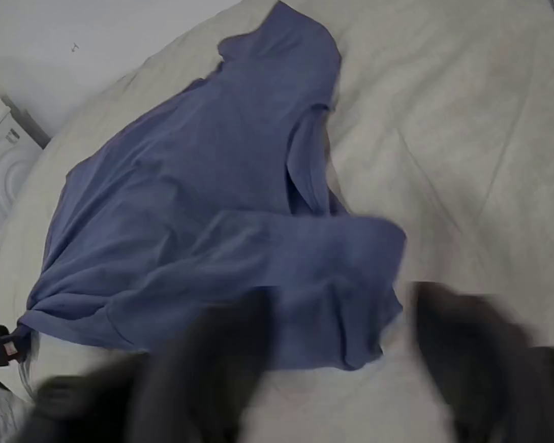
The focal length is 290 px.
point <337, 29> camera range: 12.9 inches
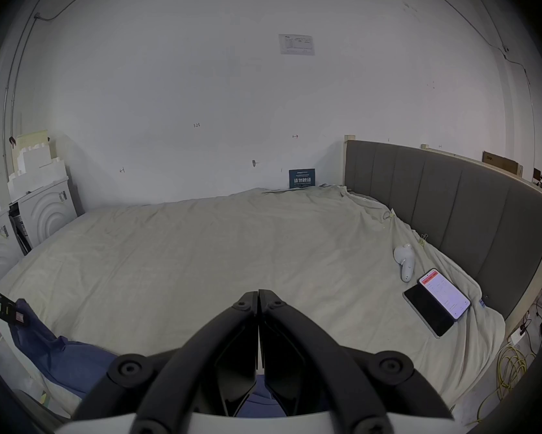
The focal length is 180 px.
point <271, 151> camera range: 44.2 inches
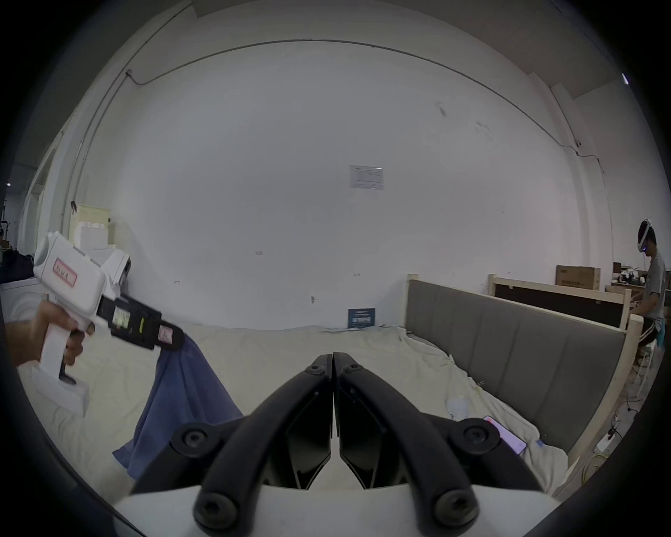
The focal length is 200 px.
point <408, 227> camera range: 49.6 inches
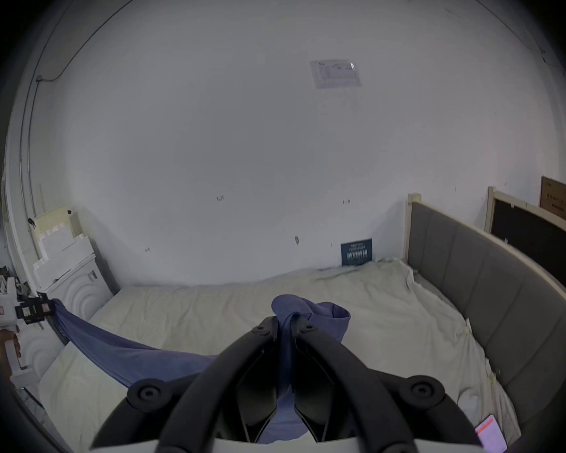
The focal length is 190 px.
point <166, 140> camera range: 32.2 inches
